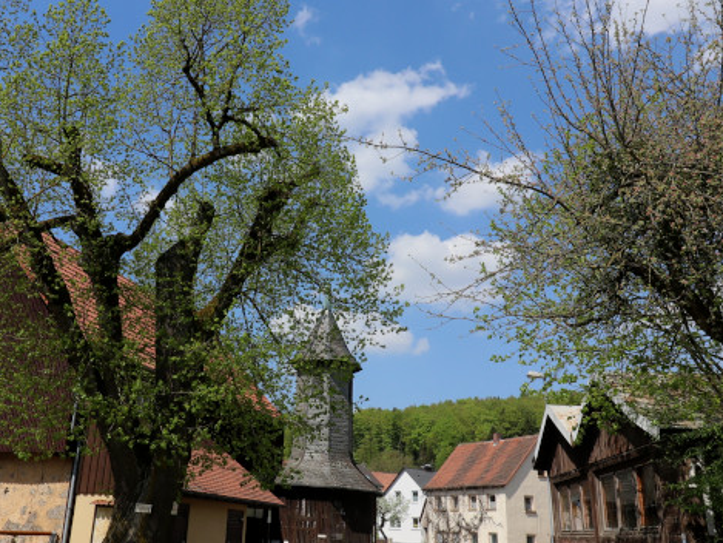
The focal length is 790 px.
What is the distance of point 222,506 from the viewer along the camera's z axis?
23207 mm

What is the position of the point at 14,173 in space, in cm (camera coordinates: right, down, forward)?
(-644, -181, 1397)

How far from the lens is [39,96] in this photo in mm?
13902

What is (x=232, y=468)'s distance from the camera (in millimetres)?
24392

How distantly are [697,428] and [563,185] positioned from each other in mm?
3958

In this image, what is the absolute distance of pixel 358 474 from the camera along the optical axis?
35.1 meters

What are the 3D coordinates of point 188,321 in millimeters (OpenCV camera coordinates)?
(-3221, 920, 14278)

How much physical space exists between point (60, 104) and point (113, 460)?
6.66 metres

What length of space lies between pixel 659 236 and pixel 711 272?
2.12 feet

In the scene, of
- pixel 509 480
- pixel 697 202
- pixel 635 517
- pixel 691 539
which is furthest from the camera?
pixel 509 480

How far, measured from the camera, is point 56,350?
14.5 metres

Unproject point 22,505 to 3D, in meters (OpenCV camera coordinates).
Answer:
(-8.47, 5.81, 18.92)

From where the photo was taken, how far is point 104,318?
1393 cm

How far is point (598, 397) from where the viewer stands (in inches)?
398

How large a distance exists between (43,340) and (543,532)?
149ft

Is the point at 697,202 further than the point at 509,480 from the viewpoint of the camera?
No

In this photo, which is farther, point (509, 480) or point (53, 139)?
point (509, 480)

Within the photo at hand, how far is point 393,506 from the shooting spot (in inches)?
3037

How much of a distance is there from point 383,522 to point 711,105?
72.0 meters

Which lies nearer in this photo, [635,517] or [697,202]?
[697,202]

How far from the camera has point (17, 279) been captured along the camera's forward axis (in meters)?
15.2

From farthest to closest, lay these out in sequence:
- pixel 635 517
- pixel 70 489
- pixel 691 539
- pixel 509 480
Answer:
pixel 509 480
pixel 70 489
pixel 635 517
pixel 691 539

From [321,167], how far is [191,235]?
2993 mm
